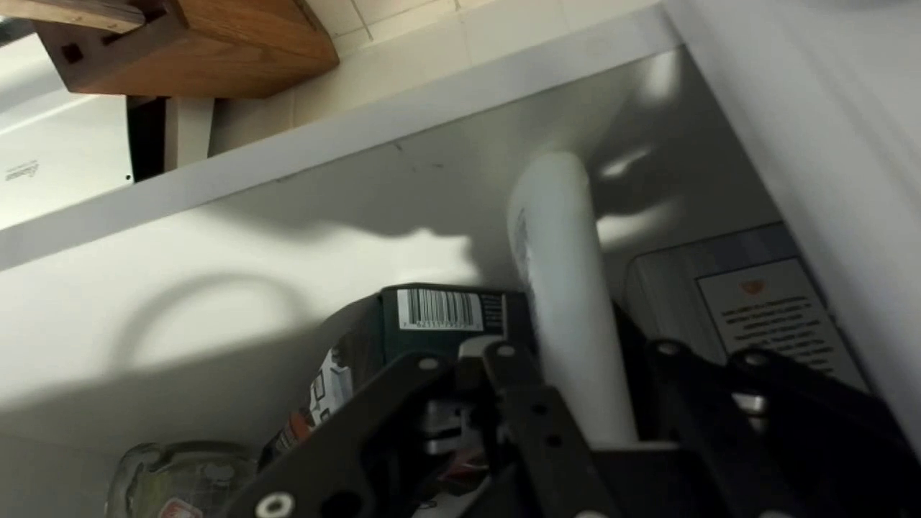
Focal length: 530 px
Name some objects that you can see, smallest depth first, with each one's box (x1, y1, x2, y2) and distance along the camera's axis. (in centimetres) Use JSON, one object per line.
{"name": "dark green box", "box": [261, 283, 535, 465], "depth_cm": 20.7}
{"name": "gray box", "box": [625, 224, 867, 391], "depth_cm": 20.9}
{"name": "wooden knife block", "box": [35, 0, 339, 98], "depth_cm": 39.5}
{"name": "white metal appliance", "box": [0, 34, 133, 229], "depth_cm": 51.1}

